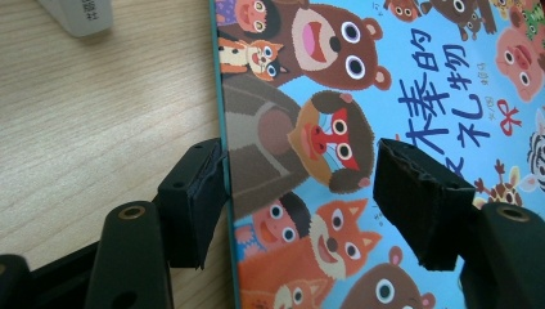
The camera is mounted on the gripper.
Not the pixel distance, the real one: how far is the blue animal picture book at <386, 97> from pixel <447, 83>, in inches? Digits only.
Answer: 2.1
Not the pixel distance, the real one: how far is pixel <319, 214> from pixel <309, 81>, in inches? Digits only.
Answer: 2.3
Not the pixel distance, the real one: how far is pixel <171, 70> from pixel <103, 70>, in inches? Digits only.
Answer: 1.0
